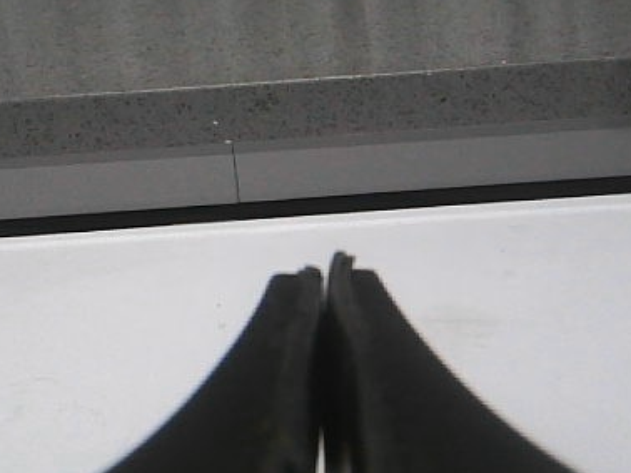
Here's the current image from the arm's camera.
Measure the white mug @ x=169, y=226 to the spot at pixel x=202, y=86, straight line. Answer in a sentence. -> This photo doesn't show any white mug.
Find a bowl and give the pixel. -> This photo doesn't show any bowl.
Looking at this photo, what's the depth of the dark stone ledge @ x=287, y=104? Answer in a sentence. -> It's roughly 50.3 centimetres from the lens.
